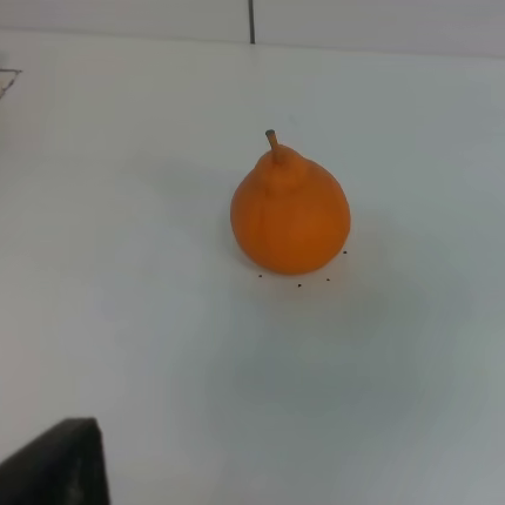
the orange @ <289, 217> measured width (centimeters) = 8.2
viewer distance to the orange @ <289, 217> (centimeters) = 46.2
